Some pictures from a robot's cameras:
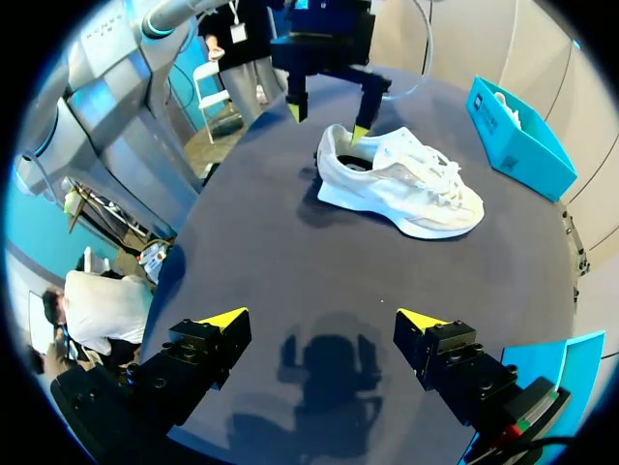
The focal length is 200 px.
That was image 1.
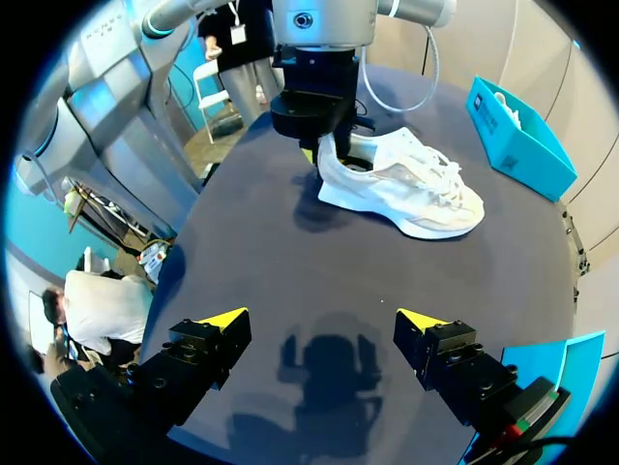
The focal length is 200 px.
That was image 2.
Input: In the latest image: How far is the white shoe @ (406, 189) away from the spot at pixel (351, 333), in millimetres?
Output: 209 millimetres or so.
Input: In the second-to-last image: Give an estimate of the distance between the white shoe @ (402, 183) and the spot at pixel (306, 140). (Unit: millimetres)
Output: roughly 265 millimetres
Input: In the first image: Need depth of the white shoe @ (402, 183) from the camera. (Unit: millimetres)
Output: Approximately 250 millimetres.
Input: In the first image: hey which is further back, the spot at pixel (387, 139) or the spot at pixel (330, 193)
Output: The spot at pixel (330, 193) sits farther back.
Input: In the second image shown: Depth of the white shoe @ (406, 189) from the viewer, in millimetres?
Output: The camera is 256 millimetres from the white shoe @ (406, 189).
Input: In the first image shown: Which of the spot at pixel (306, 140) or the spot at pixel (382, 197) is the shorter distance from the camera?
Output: Looks like the spot at pixel (382, 197).
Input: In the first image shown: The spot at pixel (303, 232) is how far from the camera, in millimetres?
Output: The camera is 321 millimetres from the spot at pixel (303, 232).
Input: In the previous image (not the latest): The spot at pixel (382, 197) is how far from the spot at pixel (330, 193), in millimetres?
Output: 86 millimetres
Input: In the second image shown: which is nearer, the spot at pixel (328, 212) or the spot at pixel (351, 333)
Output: The spot at pixel (351, 333) is closer to the camera.
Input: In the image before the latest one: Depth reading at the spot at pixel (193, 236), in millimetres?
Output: Around 336 millimetres.
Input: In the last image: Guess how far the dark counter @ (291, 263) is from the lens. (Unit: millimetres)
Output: Its depth is about 301 millimetres.
